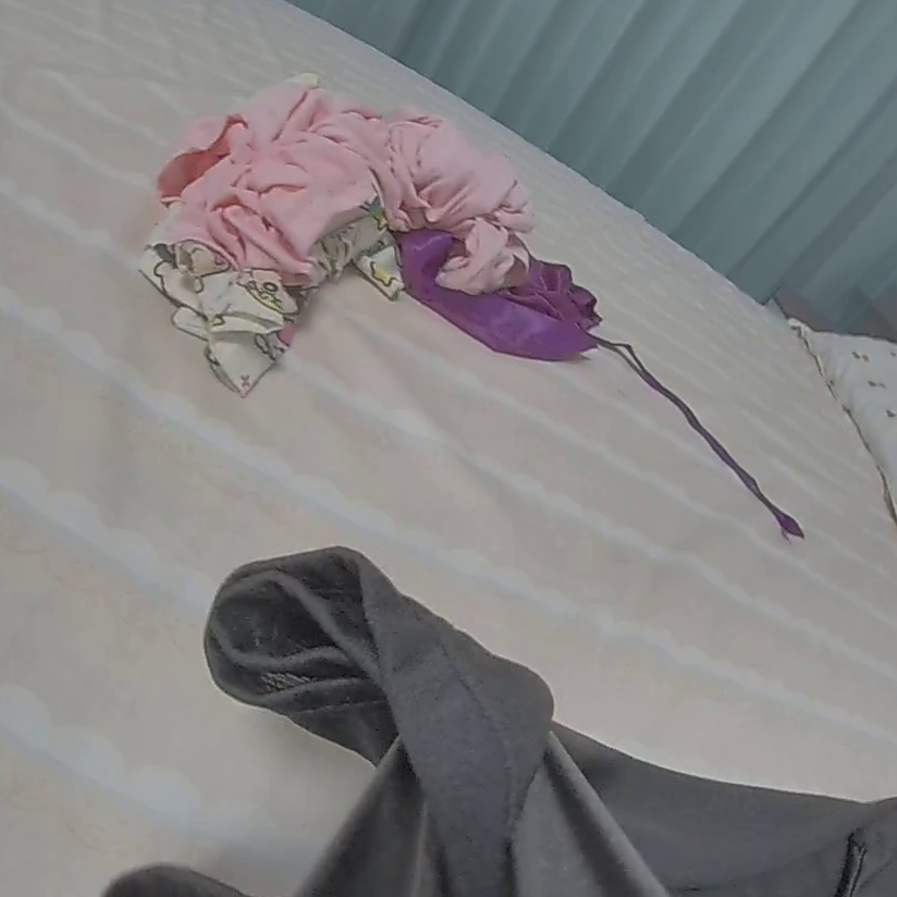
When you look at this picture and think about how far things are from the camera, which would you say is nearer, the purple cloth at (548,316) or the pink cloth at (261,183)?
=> Looking at the purple cloth at (548,316) and the pink cloth at (261,183), what sits nearer the lens is the pink cloth.
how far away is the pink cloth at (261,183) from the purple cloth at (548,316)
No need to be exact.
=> In the real scene, the purple cloth at (548,316) and the pink cloth at (261,183) are separated by 27cm, point to point.
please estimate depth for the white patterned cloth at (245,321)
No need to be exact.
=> The distance from the camera to the white patterned cloth at (245,321) comes out to 28cm.
